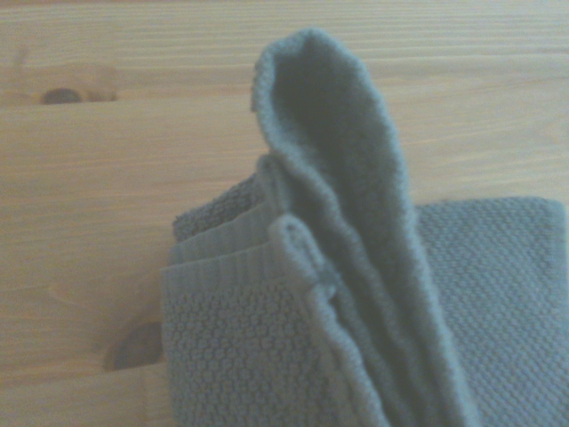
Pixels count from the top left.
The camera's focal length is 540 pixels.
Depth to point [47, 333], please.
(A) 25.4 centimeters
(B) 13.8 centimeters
(A)
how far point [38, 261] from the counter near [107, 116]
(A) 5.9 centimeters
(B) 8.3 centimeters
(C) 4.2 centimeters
(B)
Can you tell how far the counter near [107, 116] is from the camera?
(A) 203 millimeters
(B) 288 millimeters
(B)
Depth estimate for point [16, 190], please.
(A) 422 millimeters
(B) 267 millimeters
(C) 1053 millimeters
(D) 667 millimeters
(B)
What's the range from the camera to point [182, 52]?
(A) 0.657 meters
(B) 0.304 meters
(B)
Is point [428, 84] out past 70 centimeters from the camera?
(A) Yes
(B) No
(B)
